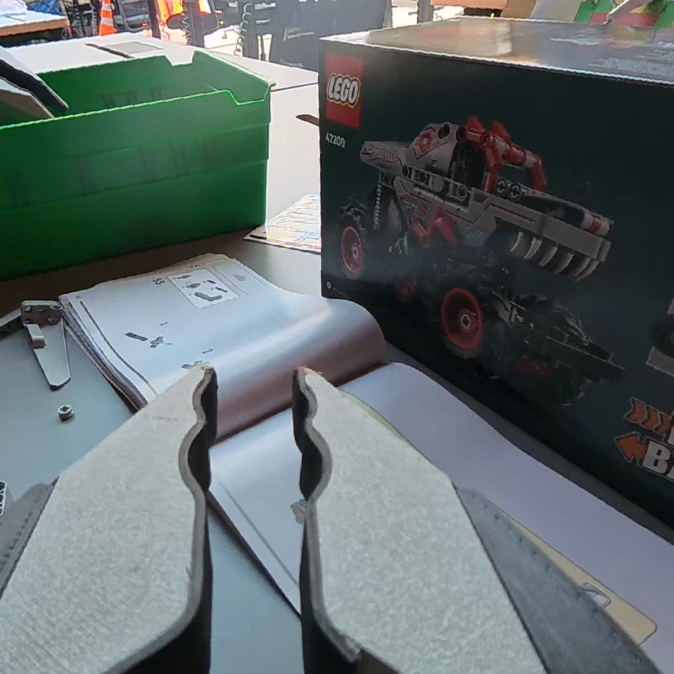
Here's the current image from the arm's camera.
What depth does the camera see the lego set box at 615,260 at? 21.9 centimeters or so.
Distance between the lego set box at 615,260 and the bin at 89,185 please Somewhere around 33.9 centimeters.
Looking at this photo, what's the depth of the bin at 89,185? 41.0 centimeters.
The point at 451,365 — depth? The depth is 30.3 centimeters.
The point at 359,319 vs the point at 199,613: how much deeper into the scene is the first? Estimated 24.6 centimeters.
Camera-to-point at 239,439 range? Maybe 26.2 centimeters.
Check if the point at 444,486 is closer to camera than the point at 355,196. Reply YES or NO. YES
Let me know the depth of the point at 334,325. About 31.0 centimeters.
